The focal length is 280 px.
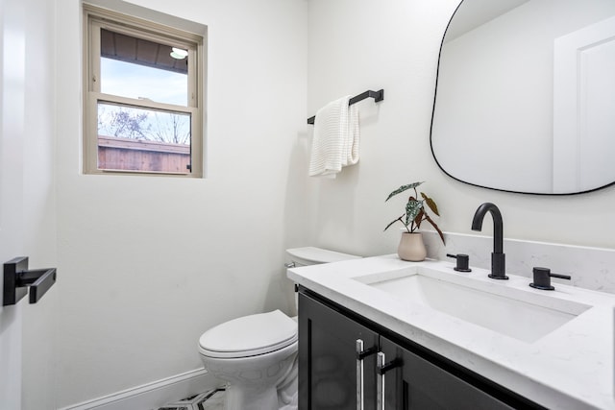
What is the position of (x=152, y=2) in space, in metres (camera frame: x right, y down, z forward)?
(-0.81, -1.06, 1.47)

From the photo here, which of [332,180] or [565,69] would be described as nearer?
[565,69]

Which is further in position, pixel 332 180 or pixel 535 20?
pixel 332 180

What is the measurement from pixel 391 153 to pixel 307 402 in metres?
1.06

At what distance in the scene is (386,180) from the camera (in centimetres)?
136

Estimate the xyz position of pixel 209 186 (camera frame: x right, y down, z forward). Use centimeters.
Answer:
(-56, -11, 162)

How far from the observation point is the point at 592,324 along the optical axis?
53cm

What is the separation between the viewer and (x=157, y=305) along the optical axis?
1.48 metres

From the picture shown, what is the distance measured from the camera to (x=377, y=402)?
24.3 inches

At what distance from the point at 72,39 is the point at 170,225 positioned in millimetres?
965

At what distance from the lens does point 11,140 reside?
50cm

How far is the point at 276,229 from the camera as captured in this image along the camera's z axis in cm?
185

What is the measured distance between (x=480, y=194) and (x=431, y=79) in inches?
20.5

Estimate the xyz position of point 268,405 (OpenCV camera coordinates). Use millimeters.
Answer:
(-180, 931, 1302)

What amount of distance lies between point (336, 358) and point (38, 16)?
1.56 m

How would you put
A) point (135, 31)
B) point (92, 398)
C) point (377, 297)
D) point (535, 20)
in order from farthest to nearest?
point (135, 31), point (92, 398), point (535, 20), point (377, 297)

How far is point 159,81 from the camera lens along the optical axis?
1.64 m

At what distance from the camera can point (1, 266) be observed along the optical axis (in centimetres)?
46

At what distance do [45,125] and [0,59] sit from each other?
88cm

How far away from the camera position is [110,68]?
1.52 m

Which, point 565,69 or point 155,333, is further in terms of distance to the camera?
point 155,333

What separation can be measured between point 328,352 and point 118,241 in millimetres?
1187

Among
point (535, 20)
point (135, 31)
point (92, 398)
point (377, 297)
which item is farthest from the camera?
point (135, 31)
